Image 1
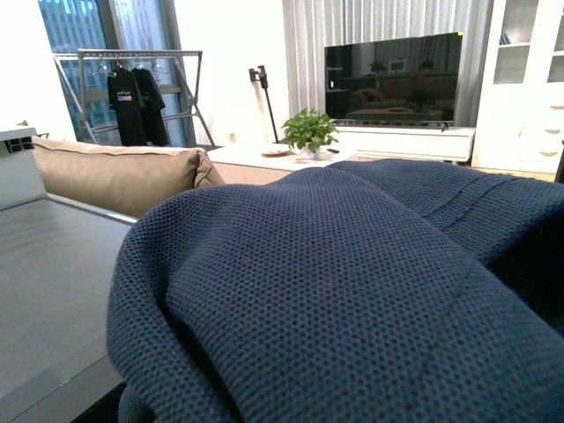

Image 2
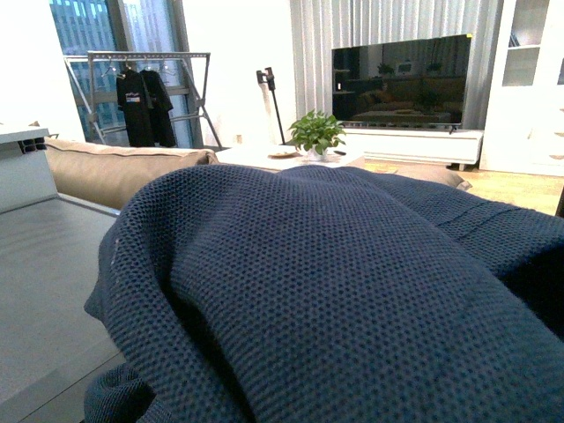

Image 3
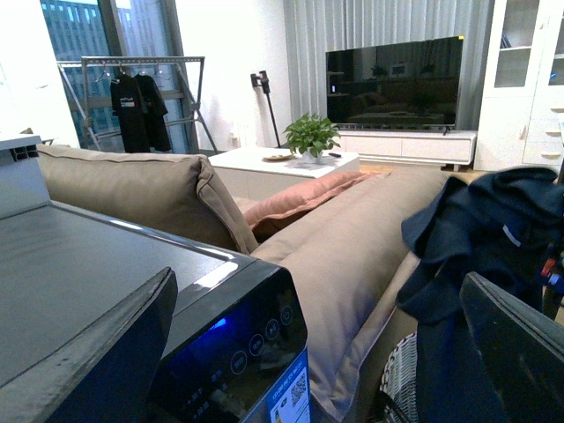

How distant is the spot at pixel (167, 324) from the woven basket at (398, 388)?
92.8 centimetres
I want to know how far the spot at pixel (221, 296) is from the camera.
30.0 centimetres
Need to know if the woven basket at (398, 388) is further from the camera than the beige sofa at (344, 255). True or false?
true
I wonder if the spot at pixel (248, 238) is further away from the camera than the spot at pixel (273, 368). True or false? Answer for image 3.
true
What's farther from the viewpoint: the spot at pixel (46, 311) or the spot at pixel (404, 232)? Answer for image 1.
the spot at pixel (46, 311)
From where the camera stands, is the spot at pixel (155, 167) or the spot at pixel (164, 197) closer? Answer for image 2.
the spot at pixel (164, 197)
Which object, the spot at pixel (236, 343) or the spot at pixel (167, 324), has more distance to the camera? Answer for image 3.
the spot at pixel (236, 343)
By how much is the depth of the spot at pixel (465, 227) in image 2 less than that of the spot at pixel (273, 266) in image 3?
26.8 centimetres
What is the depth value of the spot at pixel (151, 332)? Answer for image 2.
6.0 centimetres
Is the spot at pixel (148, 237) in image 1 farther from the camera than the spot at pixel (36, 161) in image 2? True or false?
false
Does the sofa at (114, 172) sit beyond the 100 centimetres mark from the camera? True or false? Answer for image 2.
false
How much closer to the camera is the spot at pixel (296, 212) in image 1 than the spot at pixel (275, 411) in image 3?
26.5 centimetres
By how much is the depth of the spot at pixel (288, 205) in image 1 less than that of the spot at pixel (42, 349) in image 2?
17.8 centimetres
